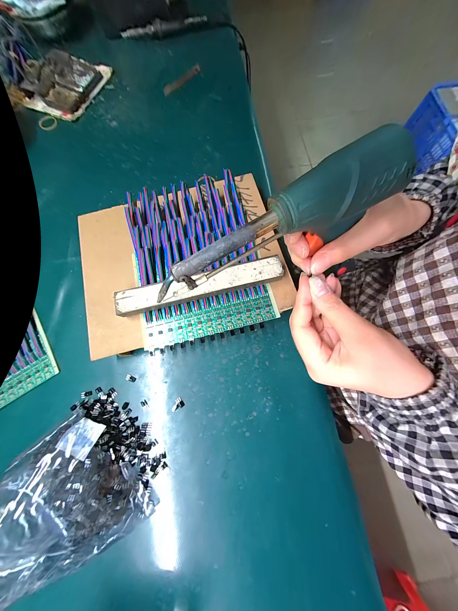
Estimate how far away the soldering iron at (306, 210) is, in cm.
13.7
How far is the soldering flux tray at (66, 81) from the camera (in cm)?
37.4
